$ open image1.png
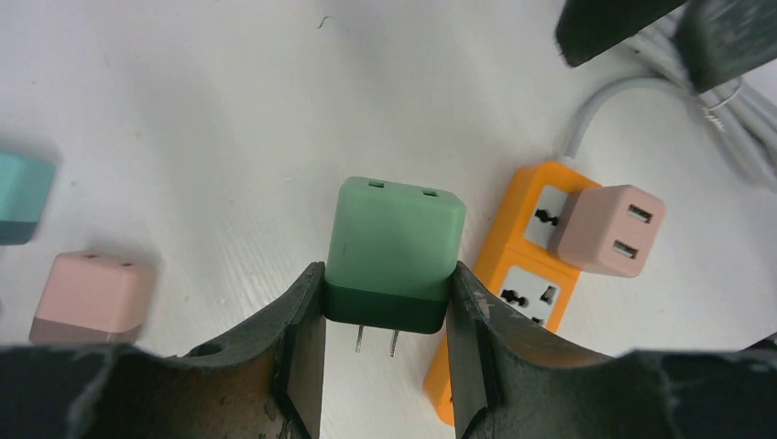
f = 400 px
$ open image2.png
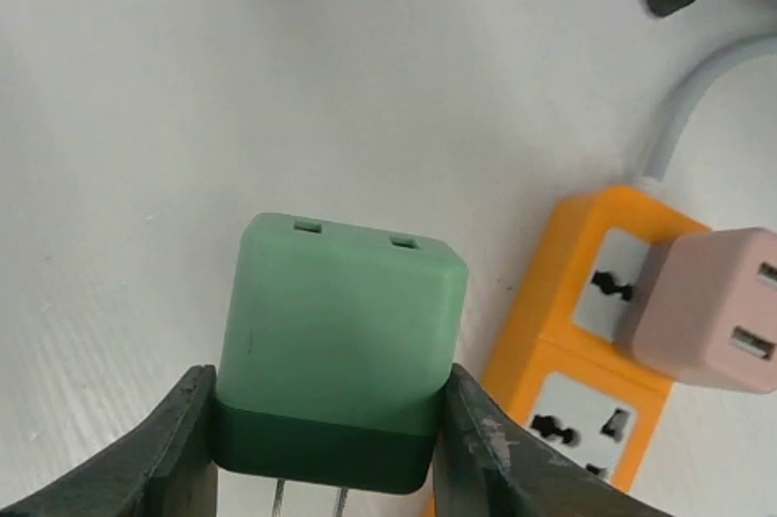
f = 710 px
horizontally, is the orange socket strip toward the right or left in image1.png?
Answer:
right
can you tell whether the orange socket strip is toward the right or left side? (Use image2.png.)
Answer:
right
